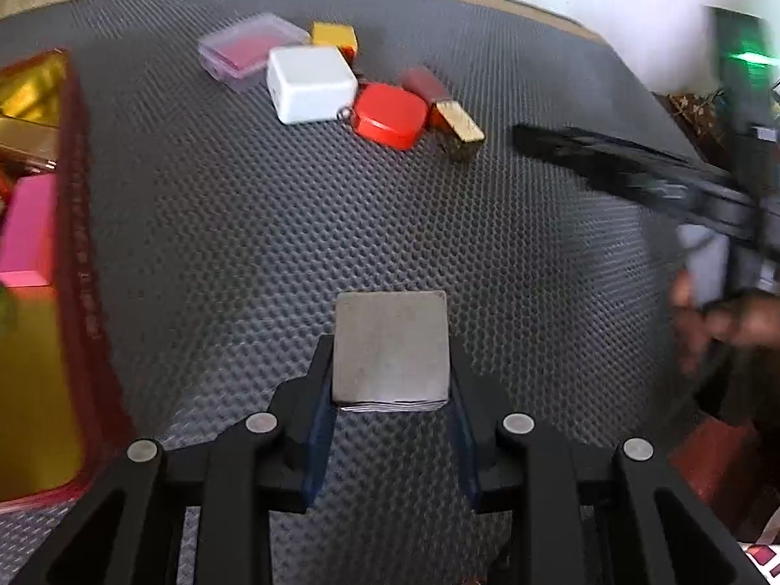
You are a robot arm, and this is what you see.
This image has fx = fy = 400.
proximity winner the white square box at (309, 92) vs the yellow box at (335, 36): white square box
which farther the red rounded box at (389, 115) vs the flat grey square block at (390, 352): red rounded box
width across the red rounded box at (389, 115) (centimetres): 4.8
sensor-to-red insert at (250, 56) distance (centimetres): 23.6
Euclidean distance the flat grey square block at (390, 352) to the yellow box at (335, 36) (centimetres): 23.6
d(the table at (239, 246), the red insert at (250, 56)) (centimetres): 13.5
